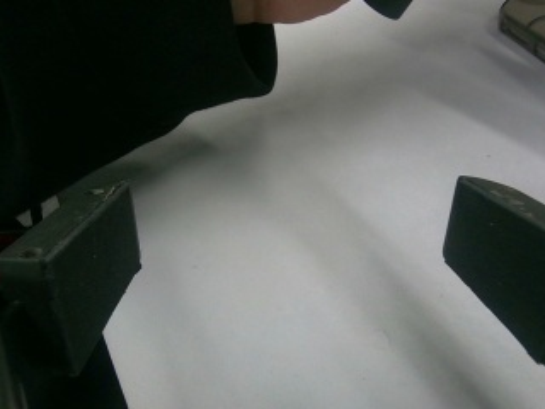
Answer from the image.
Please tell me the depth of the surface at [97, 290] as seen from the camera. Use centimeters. 7.6
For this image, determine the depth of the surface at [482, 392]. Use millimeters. 118
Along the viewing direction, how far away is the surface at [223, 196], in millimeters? 203
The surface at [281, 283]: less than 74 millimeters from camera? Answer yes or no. no
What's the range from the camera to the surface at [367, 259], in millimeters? 155
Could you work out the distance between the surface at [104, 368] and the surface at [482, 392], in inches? 6.1
